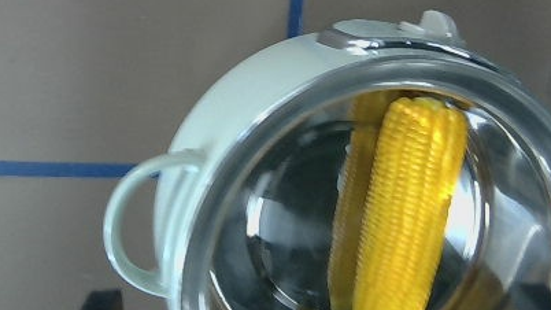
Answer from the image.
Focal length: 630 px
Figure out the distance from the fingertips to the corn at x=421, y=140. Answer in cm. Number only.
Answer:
21.2
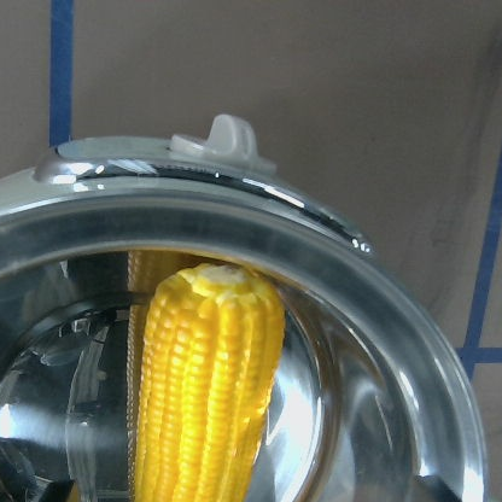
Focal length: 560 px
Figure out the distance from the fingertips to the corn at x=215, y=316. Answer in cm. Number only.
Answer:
5.5
